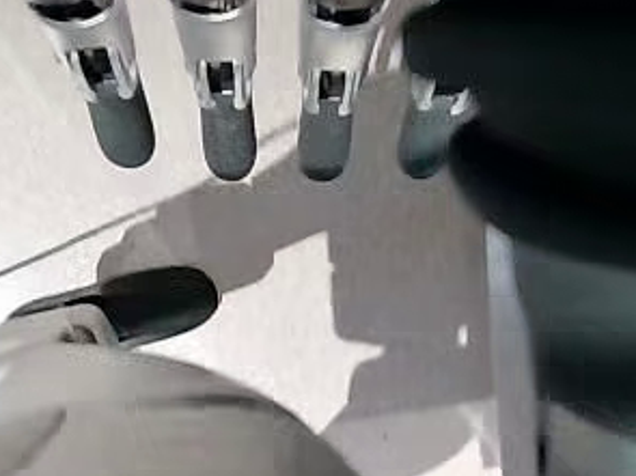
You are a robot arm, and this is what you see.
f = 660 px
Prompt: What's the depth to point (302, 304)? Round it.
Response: 69 cm

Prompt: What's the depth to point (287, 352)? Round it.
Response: 69 cm

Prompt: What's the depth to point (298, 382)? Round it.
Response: 69 cm

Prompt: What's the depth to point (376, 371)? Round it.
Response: 71 cm

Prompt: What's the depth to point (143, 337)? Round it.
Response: 60 cm

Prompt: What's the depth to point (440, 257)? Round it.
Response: 73 cm

